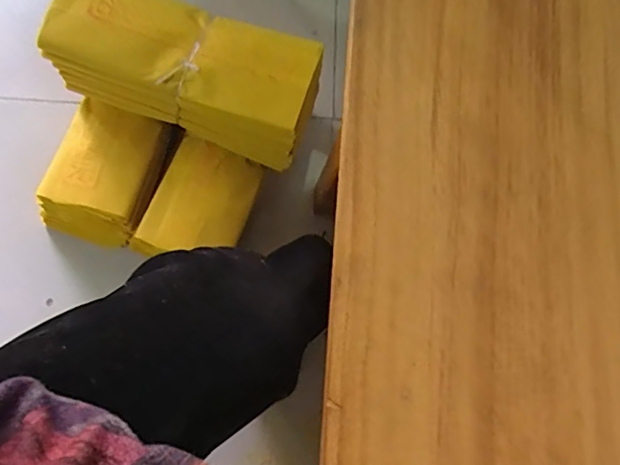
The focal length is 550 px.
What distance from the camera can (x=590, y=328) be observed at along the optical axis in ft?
1.163

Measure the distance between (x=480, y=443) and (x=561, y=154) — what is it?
193 millimetres

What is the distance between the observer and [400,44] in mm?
383

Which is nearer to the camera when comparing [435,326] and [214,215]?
[435,326]

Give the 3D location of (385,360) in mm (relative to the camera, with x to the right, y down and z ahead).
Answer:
(44, 76, 333)

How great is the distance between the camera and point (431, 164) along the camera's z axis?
1.198 ft

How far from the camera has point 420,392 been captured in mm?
333

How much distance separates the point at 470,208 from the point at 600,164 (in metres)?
0.098

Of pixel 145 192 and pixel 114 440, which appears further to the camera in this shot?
pixel 145 192

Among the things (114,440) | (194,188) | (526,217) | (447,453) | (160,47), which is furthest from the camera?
(194,188)

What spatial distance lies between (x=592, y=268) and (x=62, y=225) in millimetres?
624

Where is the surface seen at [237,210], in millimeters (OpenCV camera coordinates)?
(-97, -29, 721)

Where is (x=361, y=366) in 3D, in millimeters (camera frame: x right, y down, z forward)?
(29, 79, 330)

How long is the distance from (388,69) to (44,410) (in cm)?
29.2

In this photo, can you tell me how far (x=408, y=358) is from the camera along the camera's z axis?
1.101 ft

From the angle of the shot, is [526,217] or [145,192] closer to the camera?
[526,217]

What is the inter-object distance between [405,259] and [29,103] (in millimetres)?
675

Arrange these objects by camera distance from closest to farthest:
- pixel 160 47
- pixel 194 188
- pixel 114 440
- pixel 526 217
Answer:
pixel 114 440, pixel 526 217, pixel 160 47, pixel 194 188

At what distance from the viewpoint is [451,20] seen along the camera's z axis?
1.293 feet

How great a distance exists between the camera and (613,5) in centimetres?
40.5

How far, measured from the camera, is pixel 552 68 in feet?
1.285

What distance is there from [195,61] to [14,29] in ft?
1.668

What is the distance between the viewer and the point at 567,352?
35.0cm
